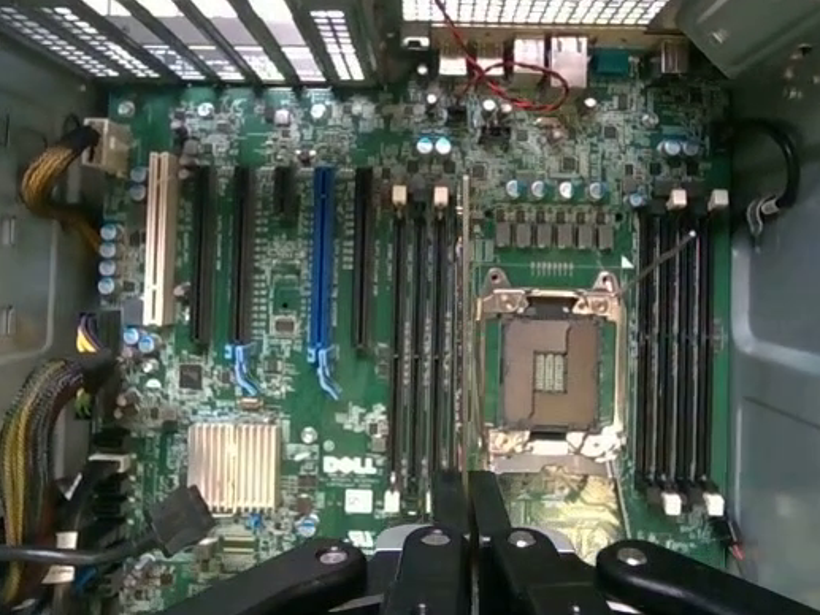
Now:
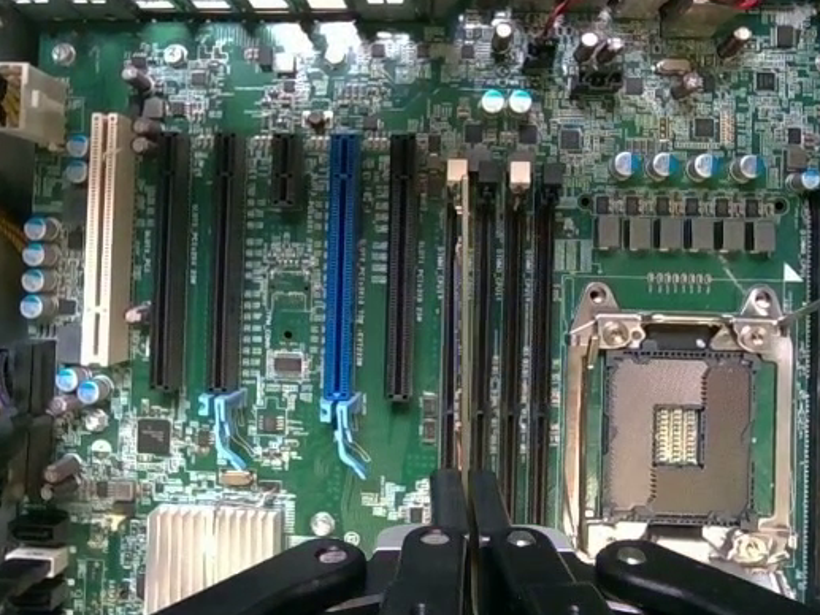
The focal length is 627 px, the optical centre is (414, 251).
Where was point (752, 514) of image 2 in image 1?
[598, 423]
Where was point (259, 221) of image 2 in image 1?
[264, 226]
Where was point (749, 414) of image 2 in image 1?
[597, 357]
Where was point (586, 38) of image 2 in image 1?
[486, 104]
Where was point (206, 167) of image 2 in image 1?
[228, 189]
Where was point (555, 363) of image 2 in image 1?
[468, 323]
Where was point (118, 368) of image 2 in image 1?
[165, 329]
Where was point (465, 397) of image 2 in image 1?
[406, 346]
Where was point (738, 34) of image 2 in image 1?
[587, 102]
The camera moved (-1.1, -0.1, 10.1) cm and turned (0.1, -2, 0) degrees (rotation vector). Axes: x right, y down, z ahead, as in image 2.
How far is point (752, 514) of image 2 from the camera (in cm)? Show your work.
Same point in image 1: (598, 423)
Lens distortion: small
Without the rotation = (598, 423) rotated by (-0.1, 2, 0) degrees = (622, 426)
Disparity in x = 622 - 752 = -130 px
Pixels from centre = 622 - 414 = 208 px
Depth = (focal length · move right - pixels from centre · move ahead) / disparity = (627 · (-1.1) - 208 · 10.1) / (-130) = (-689.7 - 2100.8) / (-130) = -2790.5 / (-130) = 21.5 cm
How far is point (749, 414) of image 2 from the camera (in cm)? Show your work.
Same point in image 1: (597, 357)
Lens distortion: small
Without the rotation = (597, 357) rotated by (-0.1, 2, 0) degrees = (621, 359)
Disparity in x = 621 - 749 = -128 px
Pixels from centre = 621 - 414 = 207 px
Depth = (focal length · move right - pixels from centre · move ahead) / disparity = (627 · (-1.1) - 207 · 10.1) / (-128) = (-689.7 - 2090.7) / (-128) = -2780.4 / (-128) = 21.7 cm
